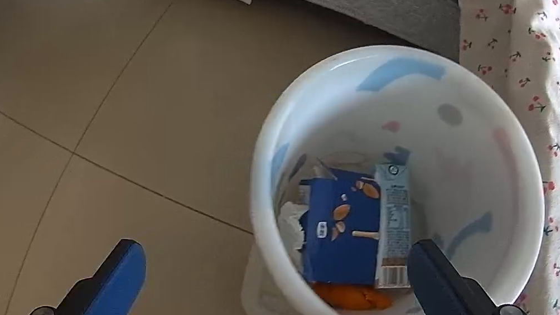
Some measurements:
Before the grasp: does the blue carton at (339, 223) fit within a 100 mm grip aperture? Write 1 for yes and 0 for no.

1

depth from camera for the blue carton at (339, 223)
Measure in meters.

That's 0.280 m.

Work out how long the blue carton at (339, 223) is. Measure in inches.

Somewhere around 3.9 in.

